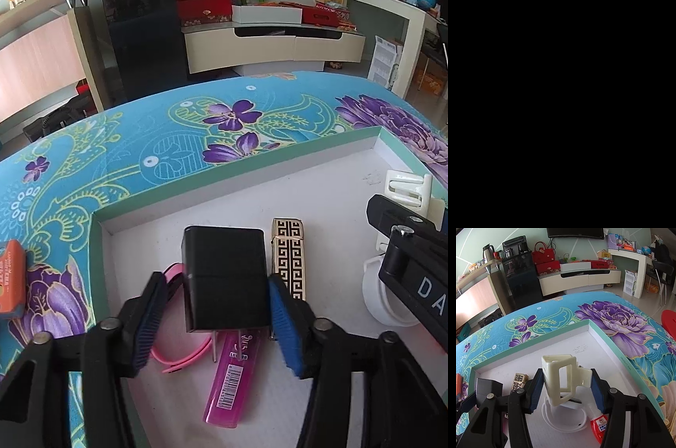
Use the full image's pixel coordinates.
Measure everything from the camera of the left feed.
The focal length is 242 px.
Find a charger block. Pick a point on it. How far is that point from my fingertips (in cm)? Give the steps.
Where the fingertips would meet: at (214, 277), depth ≈ 13.1 cm
Charger block: at (225, 279), depth ≈ 10.4 cm
Ahead = object depth − fingertip depth = 10.4 − 13.1 = -2.7 cm
Right of the fingertips ≈ 0.5 cm
Down from the fingertips ≈ -0.6 cm
Distance = √(ahead² + right² + down²) = √((-2.7)² + 0.5² + (-0.6)²) = 2.8 cm
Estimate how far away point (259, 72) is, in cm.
123.6
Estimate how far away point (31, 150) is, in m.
0.257
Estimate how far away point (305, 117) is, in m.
0.252
